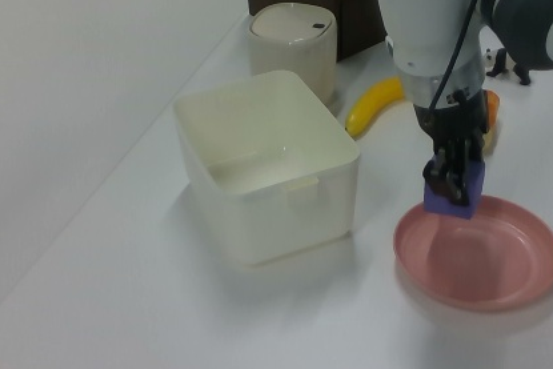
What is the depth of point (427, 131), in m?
0.885
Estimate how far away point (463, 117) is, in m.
0.856
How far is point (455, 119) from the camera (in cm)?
85.4
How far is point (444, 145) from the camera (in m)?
0.885
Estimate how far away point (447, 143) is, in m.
0.882
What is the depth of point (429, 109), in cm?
85.8
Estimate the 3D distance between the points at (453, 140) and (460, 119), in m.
0.042
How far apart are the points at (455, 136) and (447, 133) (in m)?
0.010
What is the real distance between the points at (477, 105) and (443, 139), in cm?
5.1
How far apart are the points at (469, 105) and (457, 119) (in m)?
0.019
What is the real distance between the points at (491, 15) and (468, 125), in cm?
15.4
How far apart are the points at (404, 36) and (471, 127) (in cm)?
15.1
